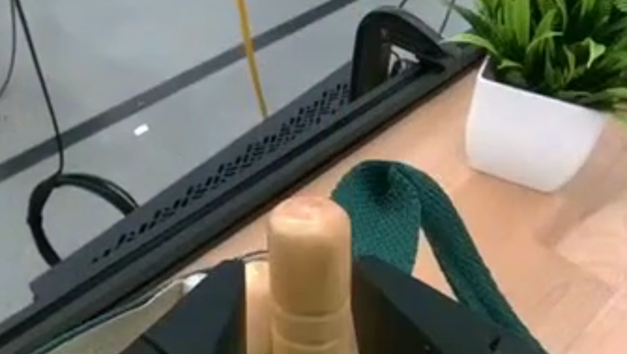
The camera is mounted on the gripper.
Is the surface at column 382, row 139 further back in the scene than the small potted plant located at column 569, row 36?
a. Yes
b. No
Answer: a. Yes
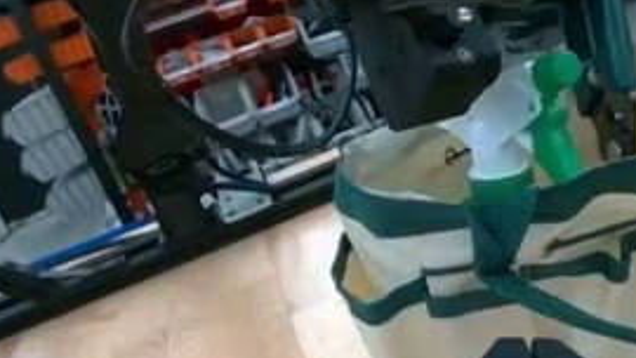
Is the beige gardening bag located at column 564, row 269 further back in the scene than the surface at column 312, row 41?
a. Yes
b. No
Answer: b. No
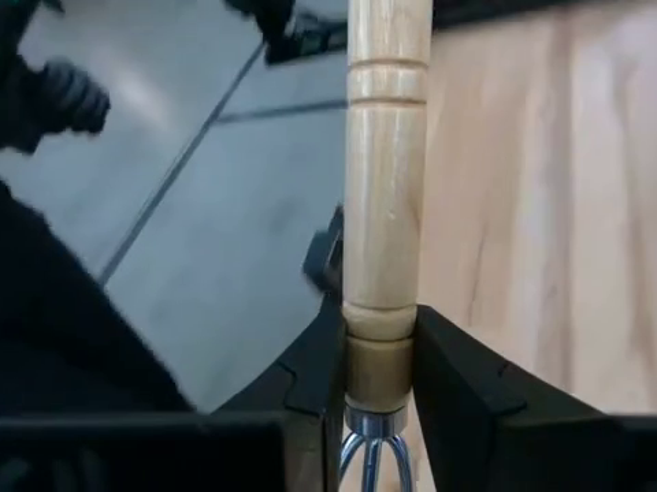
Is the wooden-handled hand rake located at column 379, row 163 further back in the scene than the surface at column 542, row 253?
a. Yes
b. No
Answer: b. No
